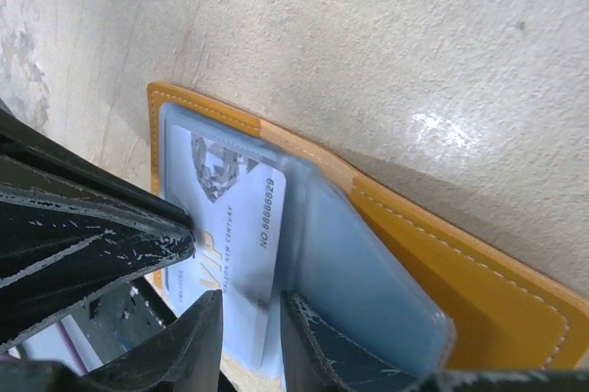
Q1. Would turning the camera right swing it toward or away from the card holder at (528, 325)? Format: JSON
A1. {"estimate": "toward"}

Q2. Say someone nudges the card holder at (528, 325) straight toward the middle of the picture. Would it slide right or left? Format: JSON
A2. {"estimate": "left"}

